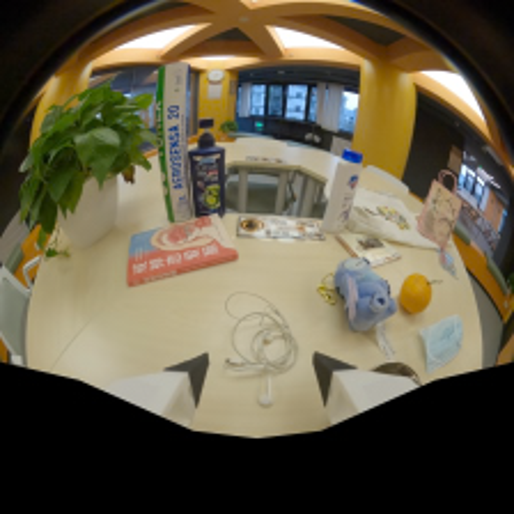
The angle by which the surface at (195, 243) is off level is 2°.
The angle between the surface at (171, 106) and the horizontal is 87°.
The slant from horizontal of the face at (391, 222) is 4°.
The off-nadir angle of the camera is 48°.
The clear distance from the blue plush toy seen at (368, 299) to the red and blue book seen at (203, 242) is 169 mm.
